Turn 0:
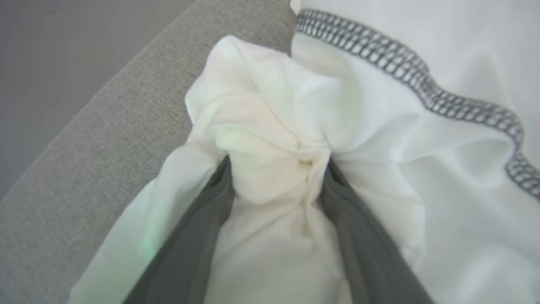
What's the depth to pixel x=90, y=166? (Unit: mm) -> approx. 106mm
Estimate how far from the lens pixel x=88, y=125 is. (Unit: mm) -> approx. 111mm
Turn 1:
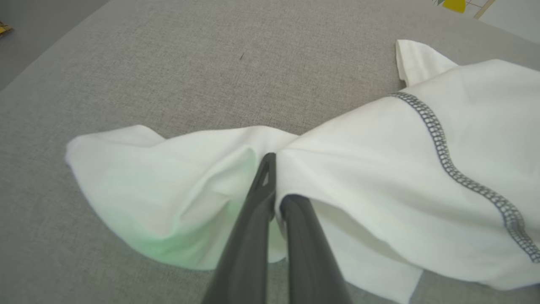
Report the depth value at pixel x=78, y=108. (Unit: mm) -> approx. 155mm
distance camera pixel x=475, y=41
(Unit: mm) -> approx. 243mm
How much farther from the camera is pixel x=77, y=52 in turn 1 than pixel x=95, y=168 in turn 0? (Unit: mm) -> 81mm
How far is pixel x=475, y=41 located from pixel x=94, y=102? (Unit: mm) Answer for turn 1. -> approx. 417mm
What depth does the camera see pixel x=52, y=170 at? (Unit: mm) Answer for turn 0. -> approx. 109mm
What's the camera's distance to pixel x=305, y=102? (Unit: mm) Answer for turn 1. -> approx. 168mm
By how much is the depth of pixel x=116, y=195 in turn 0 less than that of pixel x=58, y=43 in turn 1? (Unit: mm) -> 93mm
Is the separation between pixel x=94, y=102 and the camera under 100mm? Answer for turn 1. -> no
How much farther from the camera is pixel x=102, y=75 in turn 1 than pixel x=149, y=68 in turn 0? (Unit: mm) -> 58mm
